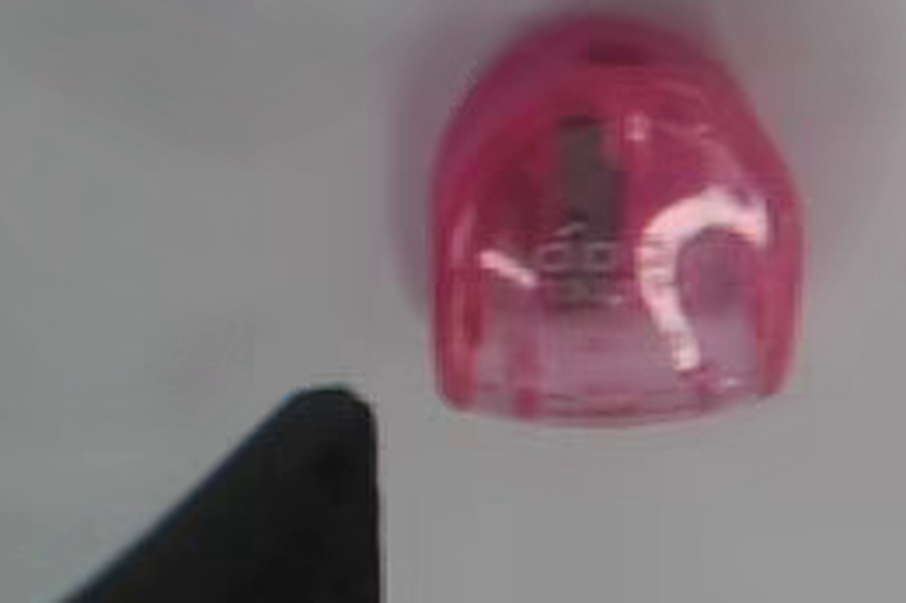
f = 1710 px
What does the pink pencil sharpener near <611, 200> measure across? Reply in plain English.
Something like 3.5 cm.

